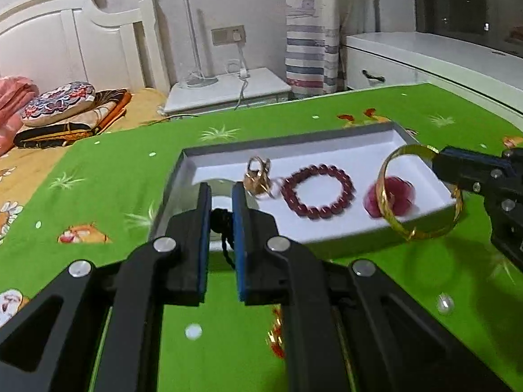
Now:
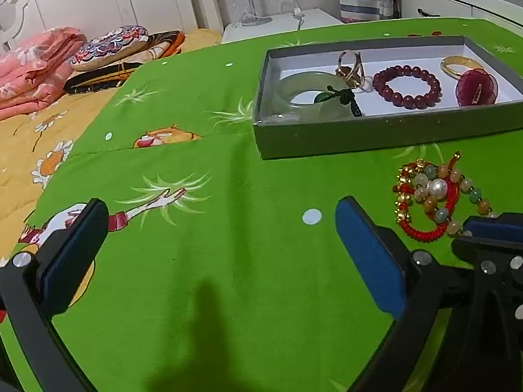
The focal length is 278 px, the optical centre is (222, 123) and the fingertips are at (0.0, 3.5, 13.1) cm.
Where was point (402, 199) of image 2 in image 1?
[277, 323]
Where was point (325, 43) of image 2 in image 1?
[239, 141]
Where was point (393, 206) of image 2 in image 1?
[269, 329]
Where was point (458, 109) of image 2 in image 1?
[359, 227]
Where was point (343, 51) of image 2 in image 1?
[253, 154]
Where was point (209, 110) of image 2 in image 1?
[123, 211]
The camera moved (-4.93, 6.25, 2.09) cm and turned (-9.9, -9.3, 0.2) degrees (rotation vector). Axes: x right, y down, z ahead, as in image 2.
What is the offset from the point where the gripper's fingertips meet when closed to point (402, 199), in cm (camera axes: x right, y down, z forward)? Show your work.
Same point in image 1: (277, 323)
Lens distortion: too large to triangulate
Depth by eye ≈ 14.4 cm
Right of the camera ≈ 11.4 cm
Down from the camera ≈ 4.8 cm
Offset = (right, down, depth) - fingertips = (11.4, 4.8, 14.4) - (0.0, 3.5, 13.1) = (11.4, 1.3, 1.3) cm
Between the fingers? no
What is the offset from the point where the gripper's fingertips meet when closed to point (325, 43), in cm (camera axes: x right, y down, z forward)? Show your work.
Same point in image 1: (239, 141)
Lens distortion: too large to triangulate
Depth by eye ≈ 31.7 cm
Right of the camera ≈ 12.7 cm
Down from the camera ≈ -9.9 cm
Offset = (right, down, depth) - fingertips = (12.7, -9.9, 31.7) - (0.0, 3.5, 13.1) = (12.7, -13.4, 18.6) cm
Between the fingers? no
